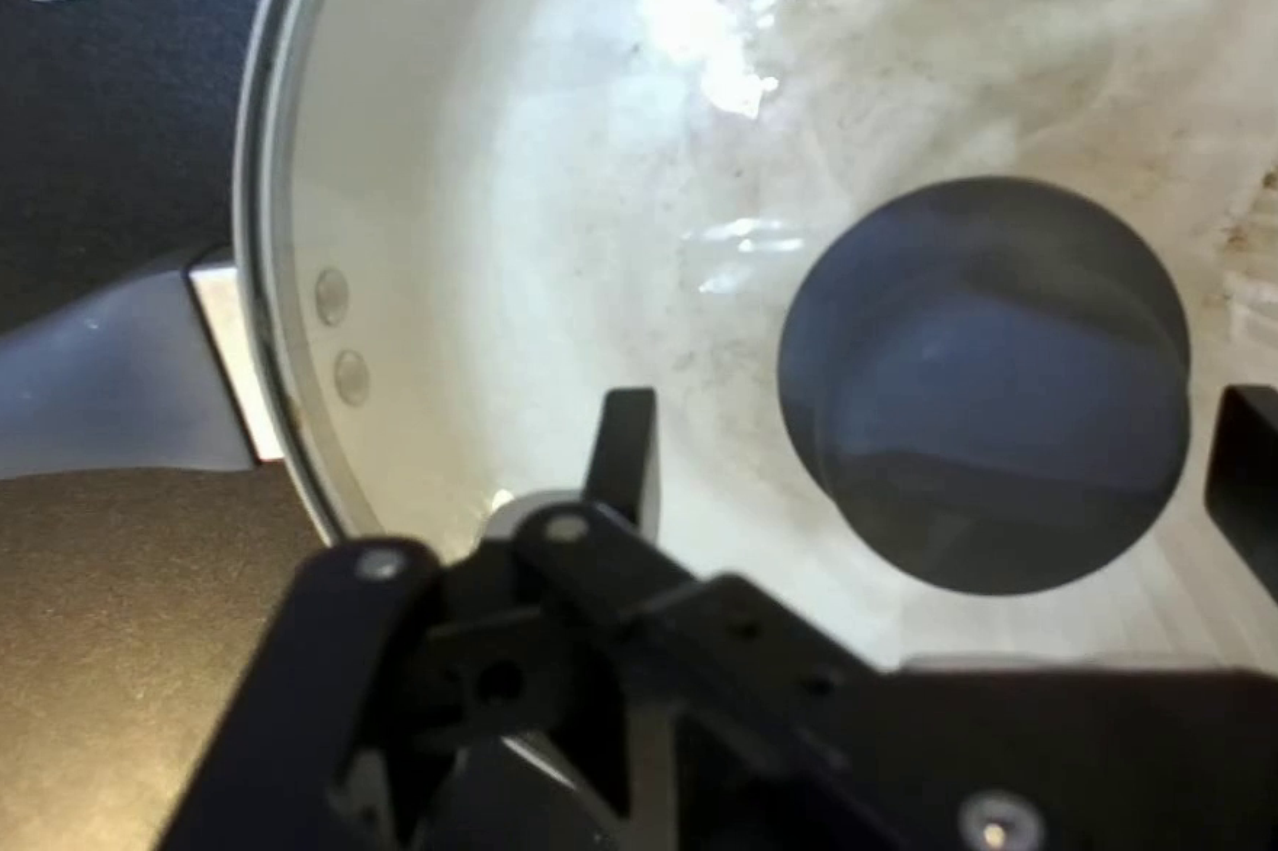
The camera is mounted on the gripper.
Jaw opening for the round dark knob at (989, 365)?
6.0 cm.
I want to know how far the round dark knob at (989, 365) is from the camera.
14.7 cm.
